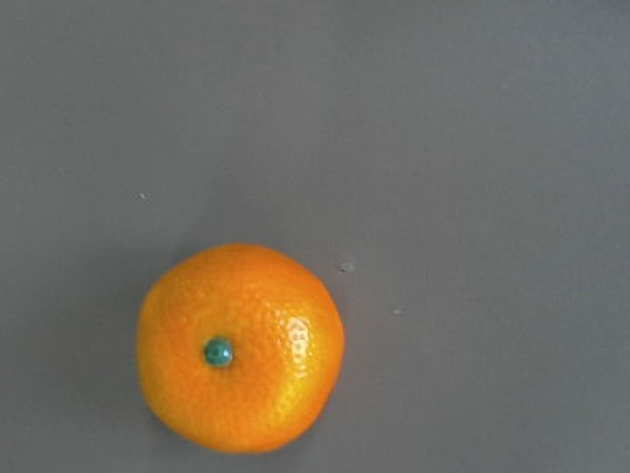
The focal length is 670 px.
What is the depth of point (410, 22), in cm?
26.2
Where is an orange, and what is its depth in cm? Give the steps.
Pixel: (241, 328)
Edge pixels: (240, 244), (240, 451)
Size in the image = 451 - 244 = 207 px
Actual size ~ 6.9 cm
Distance = focal length * actual size / size in the image = 670 * 6.9 / 207 = 22.3 cm
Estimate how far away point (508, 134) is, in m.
0.26
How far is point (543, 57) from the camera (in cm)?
25.3
